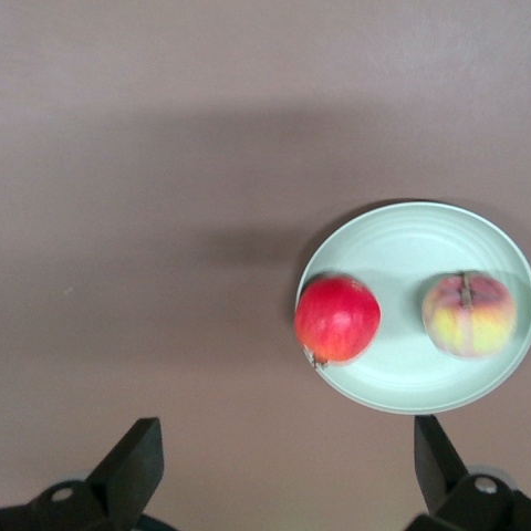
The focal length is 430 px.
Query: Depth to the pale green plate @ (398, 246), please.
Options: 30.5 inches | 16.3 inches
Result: 16.3 inches
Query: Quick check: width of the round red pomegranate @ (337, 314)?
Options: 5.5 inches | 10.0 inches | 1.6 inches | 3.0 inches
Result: 3.0 inches
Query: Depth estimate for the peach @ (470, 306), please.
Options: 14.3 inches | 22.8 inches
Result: 14.3 inches
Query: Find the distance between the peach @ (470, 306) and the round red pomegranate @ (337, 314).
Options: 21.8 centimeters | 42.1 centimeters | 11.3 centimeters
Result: 11.3 centimeters
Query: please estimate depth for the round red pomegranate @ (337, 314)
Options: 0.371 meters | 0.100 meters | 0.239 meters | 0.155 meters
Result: 0.371 meters
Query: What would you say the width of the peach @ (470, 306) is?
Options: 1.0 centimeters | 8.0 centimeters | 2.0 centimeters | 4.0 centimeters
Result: 8.0 centimeters
